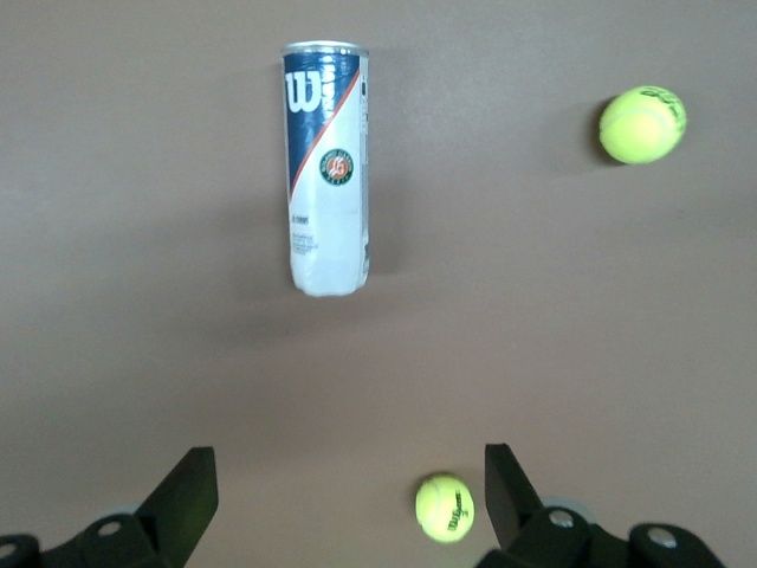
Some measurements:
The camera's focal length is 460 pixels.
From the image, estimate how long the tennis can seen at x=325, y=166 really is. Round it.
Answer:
8 inches.
